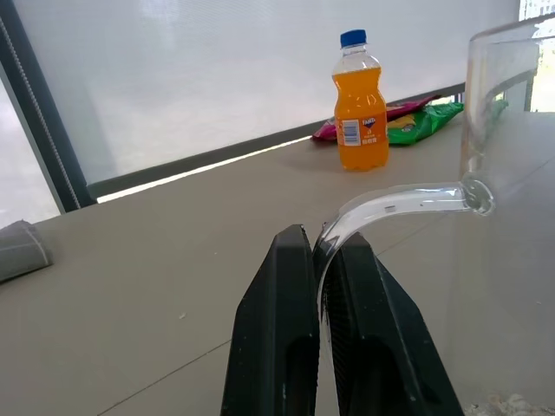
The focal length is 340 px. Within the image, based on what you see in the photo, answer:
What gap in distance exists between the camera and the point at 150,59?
638mm

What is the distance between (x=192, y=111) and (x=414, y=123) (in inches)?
16.80

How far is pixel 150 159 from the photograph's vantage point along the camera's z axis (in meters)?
0.677

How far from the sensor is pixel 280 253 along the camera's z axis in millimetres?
75

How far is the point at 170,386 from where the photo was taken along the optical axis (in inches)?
6.50

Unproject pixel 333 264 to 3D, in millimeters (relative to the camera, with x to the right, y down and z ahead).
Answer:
(12, 13, 76)

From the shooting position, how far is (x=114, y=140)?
640 mm

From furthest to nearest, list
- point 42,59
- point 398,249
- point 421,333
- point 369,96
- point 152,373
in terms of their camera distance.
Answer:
point 42,59 > point 369,96 > point 398,249 > point 152,373 > point 421,333

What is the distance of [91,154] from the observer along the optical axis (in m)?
0.627

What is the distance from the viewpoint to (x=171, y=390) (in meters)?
0.162

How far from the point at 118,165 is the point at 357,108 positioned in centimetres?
47.1

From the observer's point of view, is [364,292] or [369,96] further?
[369,96]

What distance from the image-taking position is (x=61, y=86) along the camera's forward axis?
58.5cm

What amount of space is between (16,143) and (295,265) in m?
0.699

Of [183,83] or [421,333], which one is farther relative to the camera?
[183,83]

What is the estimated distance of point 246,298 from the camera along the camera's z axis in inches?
2.75

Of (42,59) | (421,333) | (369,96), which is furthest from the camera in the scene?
(42,59)

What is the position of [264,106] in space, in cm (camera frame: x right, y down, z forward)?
(-3.2, -23.0, 76.7)

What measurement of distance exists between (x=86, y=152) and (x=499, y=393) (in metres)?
0.685

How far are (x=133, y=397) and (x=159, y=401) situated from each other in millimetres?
16

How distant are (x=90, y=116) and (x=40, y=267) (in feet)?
1.255

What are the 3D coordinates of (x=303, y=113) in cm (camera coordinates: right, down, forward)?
(5.7, -22.9, 81.8)

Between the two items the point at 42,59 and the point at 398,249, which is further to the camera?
the point at 42,59
